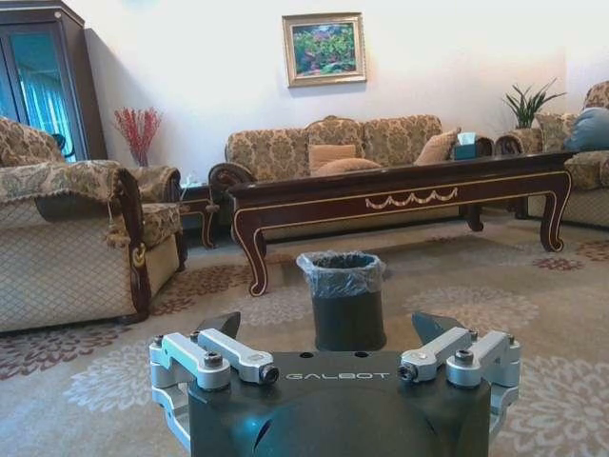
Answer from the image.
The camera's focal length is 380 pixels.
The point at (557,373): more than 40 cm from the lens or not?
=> yes
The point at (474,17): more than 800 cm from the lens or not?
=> no
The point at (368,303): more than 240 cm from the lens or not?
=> no
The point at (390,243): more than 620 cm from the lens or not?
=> no
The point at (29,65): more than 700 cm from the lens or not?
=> no
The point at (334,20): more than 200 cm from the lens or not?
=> yes
